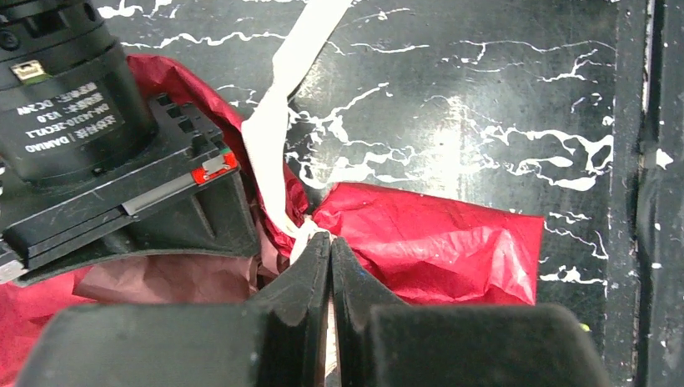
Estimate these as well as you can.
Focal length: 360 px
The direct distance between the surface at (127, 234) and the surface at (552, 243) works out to 0.26 metres.
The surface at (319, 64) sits 0.26 metres from the camera.
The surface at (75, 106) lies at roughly 0.12 metres from the camera.
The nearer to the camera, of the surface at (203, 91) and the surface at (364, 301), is the surface at (364, 301).
